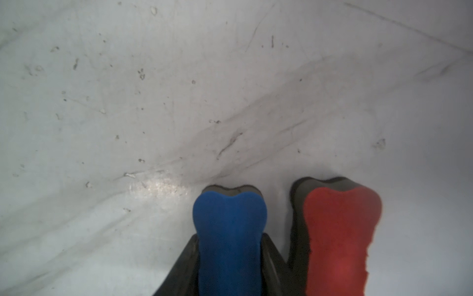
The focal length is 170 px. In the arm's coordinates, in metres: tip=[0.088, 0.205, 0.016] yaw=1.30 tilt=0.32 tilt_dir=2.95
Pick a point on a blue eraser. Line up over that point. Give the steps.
Blue eraser: at (230, 215)
Where the gripper would land: (231, 242)
Gap right in the image ≈ 0.000 m
Gap up in the image ≈ 0.024 m
Image right, in the arm's axes = (cos(yaw), sin(yaw)) = (cos(1.30), sin(1.30)) = (0.267, 0.964)
Image up, in the arm's axes = (-sin(yaw), cos(yaw)) = (-0.964, 0.267)
Move = gap right · image right + gap up · image up = 0.000 · (0.267, 0.964) + 0.024 · (-0.964, 0.267) = (-0.023, 0.006) m
New position = tip + move = (0.088, 0.205) + (-0.023, 0.006) = (0.065, 0.211) m
Distance to move = √((-0.023)² + 0.006²) = 0.024 m
Lined up already (within 0.02 m)? 0.024 ≥ 0.02, so no
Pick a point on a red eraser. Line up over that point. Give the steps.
Red eraser: at (338, 230)
Where the gripper would land: (231, 242)
Gap right in the image ≈ 0.051 m
Gap up in the image ≈ 0.017 m
Image right, in the arm's axes = (cos(yaw), sin(yaw)) = (cos(1.30), sin(1.30)) = (0.267, 0.964)
Image up, in the arm's axes = (-sin(yaw), cos(yaw)) = (-0.964, 0.267)
Move = gap right · image right + gap up · image up = 0.051 · (0.267, 0.964) + 0.017 · (-0.964, 0.267) = (-0.003, 0.054) m
New position = tip + move = (0.088, 0.205) + (-0.003, 0.054) = (0.085, 0.259) m
Distance to move = √((-0.003)² + 0.054²) = 0.054 m
Lined up already (within 0.02 m)? 0.054 ≥ 0.02, so no
